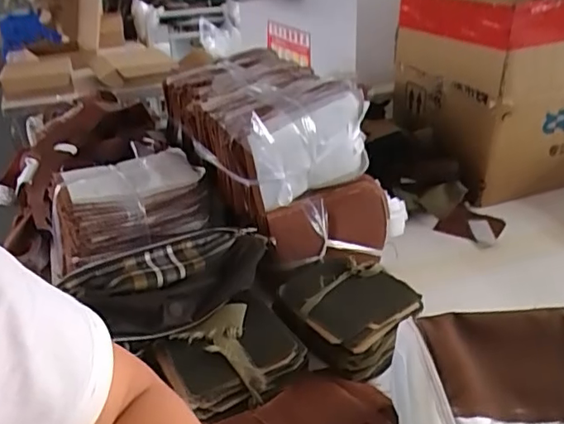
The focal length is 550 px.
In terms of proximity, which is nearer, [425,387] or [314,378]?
[425,387]

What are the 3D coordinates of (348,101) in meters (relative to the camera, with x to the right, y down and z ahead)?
(0.087, -0.144, 0.715)

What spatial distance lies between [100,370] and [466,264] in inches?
25.88

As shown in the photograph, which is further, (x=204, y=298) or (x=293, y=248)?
(x=293, y=248)

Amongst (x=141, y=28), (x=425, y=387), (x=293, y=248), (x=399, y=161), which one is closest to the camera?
(x=425, y=387)

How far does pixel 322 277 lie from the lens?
690mm

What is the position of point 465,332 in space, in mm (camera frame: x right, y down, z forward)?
(173, 114, 517)

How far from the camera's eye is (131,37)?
9.054 feet

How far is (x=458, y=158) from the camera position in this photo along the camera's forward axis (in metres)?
0.910

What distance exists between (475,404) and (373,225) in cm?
36.4

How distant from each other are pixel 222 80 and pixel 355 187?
27.4 cm

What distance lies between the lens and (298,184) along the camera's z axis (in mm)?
749

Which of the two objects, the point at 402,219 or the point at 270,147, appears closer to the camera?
the point at 270,147

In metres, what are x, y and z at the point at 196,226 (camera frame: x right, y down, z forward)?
(-0.118, 0.020, 0.755)

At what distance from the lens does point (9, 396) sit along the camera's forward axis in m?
0.236

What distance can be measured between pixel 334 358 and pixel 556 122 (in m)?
0.577

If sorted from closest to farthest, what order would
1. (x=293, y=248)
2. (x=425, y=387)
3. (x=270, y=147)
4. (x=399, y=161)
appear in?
(x=425, y=387) → (x=270, y=147) → (x=293, y=248) → (x=399, y=161)

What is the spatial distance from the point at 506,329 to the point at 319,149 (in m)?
0.324

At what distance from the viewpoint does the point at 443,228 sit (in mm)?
941

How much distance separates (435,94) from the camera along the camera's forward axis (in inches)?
38.71

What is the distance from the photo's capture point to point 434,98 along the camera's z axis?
1.001m

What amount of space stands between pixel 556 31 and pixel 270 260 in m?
0.563

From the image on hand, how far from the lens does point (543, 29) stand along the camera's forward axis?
820 millimetres
